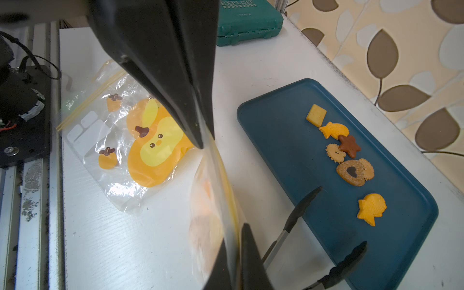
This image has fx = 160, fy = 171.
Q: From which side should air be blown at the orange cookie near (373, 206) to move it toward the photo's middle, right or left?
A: right
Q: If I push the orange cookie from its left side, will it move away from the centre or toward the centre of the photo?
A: away from the centre
